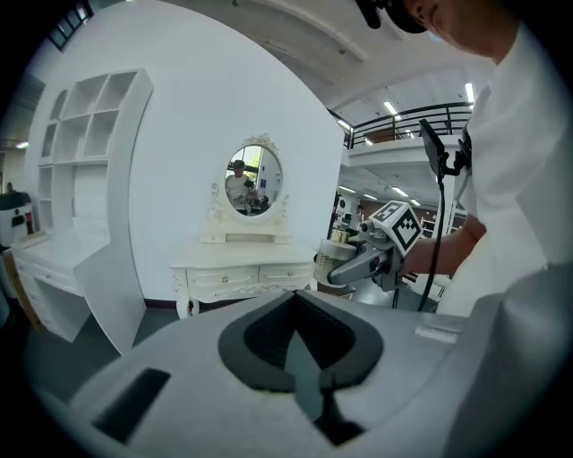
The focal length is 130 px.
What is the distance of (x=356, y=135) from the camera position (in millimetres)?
2964

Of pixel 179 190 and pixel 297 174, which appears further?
pixel 297 174

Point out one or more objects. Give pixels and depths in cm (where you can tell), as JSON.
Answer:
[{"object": "table", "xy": [235, 269], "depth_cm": 76.2}, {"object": "bottle", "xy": [339, 255], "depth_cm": 20.1}, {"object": "oval mirror", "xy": [252, 180]}]

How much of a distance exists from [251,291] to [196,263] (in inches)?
15.51

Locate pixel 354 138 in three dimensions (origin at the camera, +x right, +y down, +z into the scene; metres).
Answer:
(1.652, -2.316, 2.899)

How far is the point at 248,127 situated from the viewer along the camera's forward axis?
101.4 centimetres

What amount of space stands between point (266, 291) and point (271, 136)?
134.5 centimetres

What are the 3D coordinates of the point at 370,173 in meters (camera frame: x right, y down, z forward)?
(2.204, -1.512, 3.232)

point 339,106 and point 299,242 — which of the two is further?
point 339,106

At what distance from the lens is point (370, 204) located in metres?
5.677

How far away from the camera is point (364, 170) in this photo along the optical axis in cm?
306.2

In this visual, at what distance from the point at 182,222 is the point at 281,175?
99.7cm

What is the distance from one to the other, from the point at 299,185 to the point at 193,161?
1.023 metres

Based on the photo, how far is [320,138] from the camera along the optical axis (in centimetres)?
140.5

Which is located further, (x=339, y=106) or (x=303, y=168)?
(x=339, y=106)

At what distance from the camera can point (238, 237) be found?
3.646 feet

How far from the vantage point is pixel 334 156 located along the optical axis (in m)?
1.567

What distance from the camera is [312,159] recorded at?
1.418 metres
